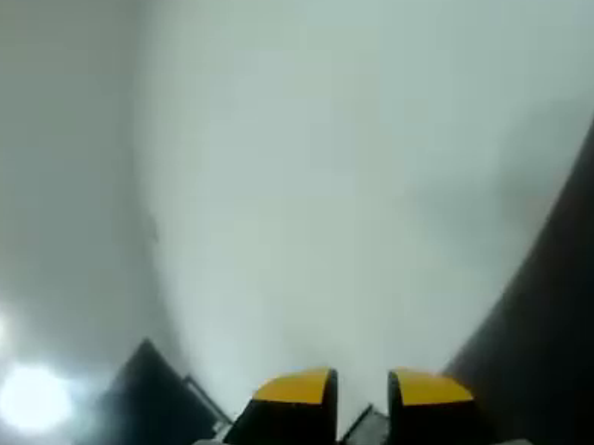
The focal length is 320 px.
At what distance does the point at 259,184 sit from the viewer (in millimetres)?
886

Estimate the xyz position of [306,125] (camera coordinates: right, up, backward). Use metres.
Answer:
(0.016, 0.220, -0.707)

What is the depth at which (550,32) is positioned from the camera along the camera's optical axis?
0.313m

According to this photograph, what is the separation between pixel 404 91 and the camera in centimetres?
52.7

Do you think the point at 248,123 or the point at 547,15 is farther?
the point at 248,123

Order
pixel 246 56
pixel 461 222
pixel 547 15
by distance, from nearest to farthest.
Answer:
pixel 547 15, pixel 461 222, pixel 246 56

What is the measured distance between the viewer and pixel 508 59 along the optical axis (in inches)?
15.06

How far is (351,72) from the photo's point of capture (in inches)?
22.93

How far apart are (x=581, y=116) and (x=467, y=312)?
1.524ft

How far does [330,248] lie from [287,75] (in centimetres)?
43.2

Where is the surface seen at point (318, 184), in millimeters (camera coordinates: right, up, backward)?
(49, 89, -745)

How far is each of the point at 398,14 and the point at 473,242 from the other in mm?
456

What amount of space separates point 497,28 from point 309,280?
2.504 ft

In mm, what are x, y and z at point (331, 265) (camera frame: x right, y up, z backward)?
(88, -109, -813)

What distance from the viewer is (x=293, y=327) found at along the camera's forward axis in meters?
1.044

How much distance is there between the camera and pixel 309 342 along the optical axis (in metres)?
1.029

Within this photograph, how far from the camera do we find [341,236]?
0.757 meters

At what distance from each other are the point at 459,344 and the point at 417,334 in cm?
11.1

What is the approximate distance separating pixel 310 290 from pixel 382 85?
0.591 meters

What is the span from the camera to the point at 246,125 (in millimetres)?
835

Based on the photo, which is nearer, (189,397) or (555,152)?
(555,152)

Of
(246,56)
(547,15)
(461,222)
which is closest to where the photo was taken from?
(547,15)

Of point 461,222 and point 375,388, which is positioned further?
point 375,388
